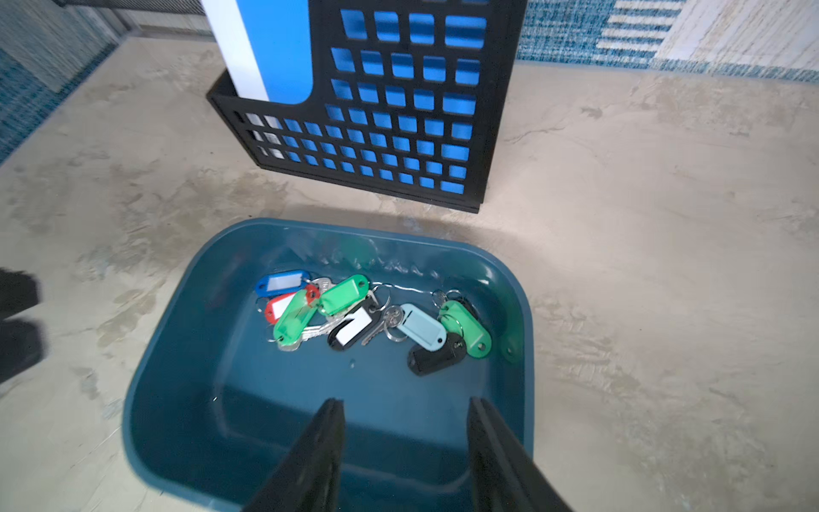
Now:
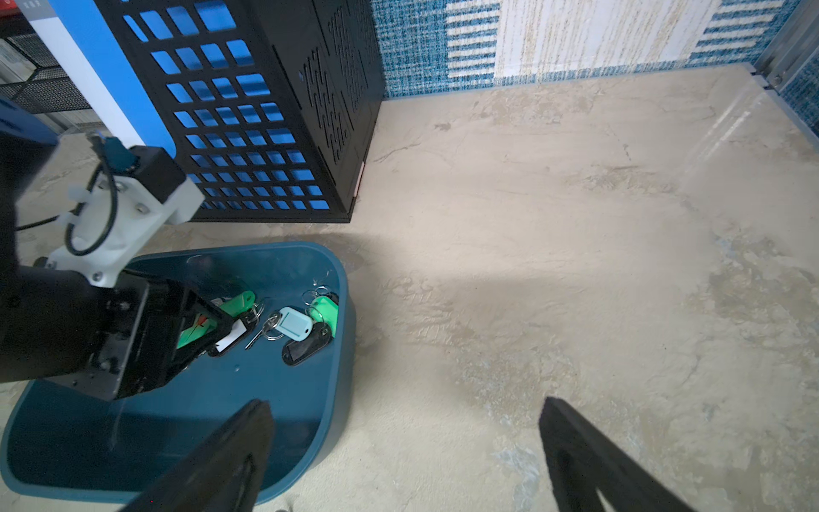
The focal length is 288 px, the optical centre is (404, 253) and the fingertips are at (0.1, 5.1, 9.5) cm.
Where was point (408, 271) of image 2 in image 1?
[553, 290]
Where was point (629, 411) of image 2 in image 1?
out of view
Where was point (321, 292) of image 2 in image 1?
[452, 295]
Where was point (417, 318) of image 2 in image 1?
[566, 350]
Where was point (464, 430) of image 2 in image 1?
[629, 500]
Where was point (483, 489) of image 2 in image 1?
out of view
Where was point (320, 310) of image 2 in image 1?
[459, 320]
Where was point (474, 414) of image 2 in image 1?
[641, 483]
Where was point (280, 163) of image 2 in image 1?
[436, 134]
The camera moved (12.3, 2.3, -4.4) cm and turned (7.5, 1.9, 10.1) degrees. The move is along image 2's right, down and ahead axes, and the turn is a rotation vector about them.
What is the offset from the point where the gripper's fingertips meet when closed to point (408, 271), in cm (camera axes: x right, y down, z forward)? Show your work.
In image 1: (553, 290)
Lens distortion: small
With the camera's turn undone = (553, 290) rotated by (-7.5, -1.9, -10.1) degrees = (551, 302)
Disparity in x = 551 - 408 = 143 px
Pixels from centre = 551 - 404 = 147 px
Depth = (focal length · move right - pixels from centre · move ahead) / disparity = (288 · 12.3 - 147 · (-4.4)) / 143 = (3542.4 - (-646.8)) / 143 = 4189.2 / 143 = 29.3 cm
Right of the camera = (x - centre x) · depth / focal length = (408 - 404) · 29.3 / 288 = 0.4 cm
Down from the camera = (y - centre y) · depth / focal length = (271 - 253) · 29.3 / 288 = 1.8 cm
From the fingertips = (right, down, depth) - fingertips = (0.4, 1.8, 29.3) - (0.1, 5.1, 9.5) = (0.3, -3.3, 19.8) cm
Would the fingertips close on that exact spot? no
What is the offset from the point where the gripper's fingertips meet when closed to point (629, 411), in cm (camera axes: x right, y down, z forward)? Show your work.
In image 1: out of view, so can't triangulate
Depth by eye ≈ 20.8 cm
Right of the camera ≈ 16.3 cm
Down from the camera ≈ 10.7 cm
From the fingertips = (right, down, depth) - fingertips = (16.3, 10.7, 20.8) - (0.1, 5.1, 9.5) = (16.2, 5.6, 11.3) cm
Would the fingertips close on that exact spot? no
